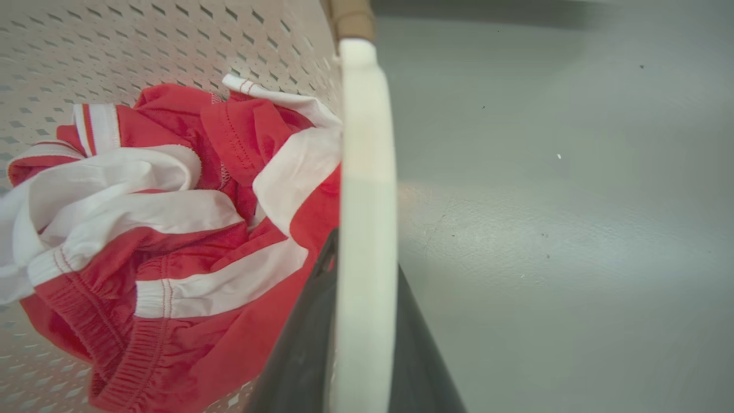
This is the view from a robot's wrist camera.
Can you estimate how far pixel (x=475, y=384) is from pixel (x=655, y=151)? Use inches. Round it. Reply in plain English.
Measured in 3D, the distance from pixel (x=655, y=151) to pixel (x=475, y=384) is 7 inches.
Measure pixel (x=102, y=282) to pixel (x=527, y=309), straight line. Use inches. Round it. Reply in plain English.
The direct distance between pixel (x=102, y=282) and pixel (x=527, y=309) works out to 10 inches.
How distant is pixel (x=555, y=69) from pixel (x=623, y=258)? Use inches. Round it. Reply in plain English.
distance from pixel (x=623, y=258) to pixel (x=555, y=69) is roughly 5 inches
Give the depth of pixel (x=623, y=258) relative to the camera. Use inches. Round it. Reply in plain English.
The depth at pixel (x=623, y=258) is 6 inches.
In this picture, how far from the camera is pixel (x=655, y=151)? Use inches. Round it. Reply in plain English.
Judging by eye, pixel (x=655, y=151) is 6 inches from the camera.
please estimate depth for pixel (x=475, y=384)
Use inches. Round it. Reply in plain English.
Judging by eye, pixel (x=475, y=384) is 7 inches from the camera.
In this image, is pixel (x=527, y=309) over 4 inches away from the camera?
yes
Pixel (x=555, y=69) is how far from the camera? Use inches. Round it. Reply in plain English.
Pixel (x=555, y=69) appears at a camera distance of 7 inches.
